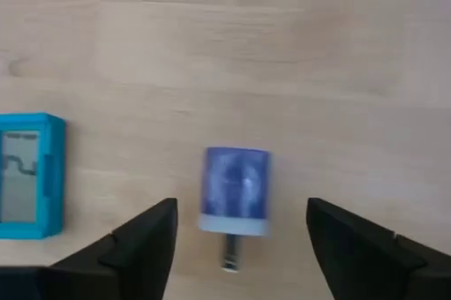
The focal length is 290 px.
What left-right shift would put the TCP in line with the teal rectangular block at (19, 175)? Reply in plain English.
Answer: The lateral shift required before the jaws line up with the teal rectangular block at (19, 175) is 11.1 centimeters to the left.
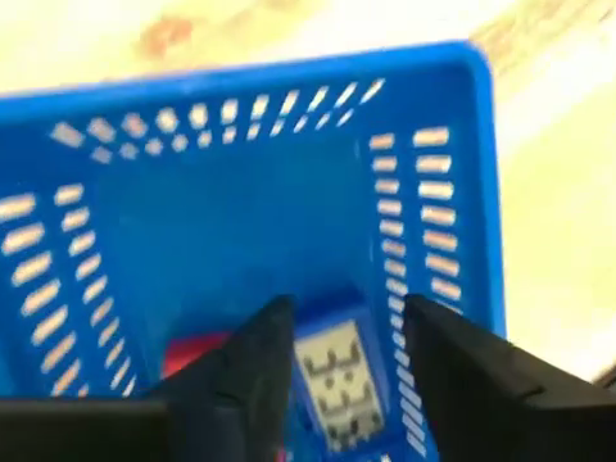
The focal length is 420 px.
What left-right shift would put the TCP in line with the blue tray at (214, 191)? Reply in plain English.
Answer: The lateral shift required before the jaws line up with the blue tray at (214, 191) is 4.1 centimeters to the left.
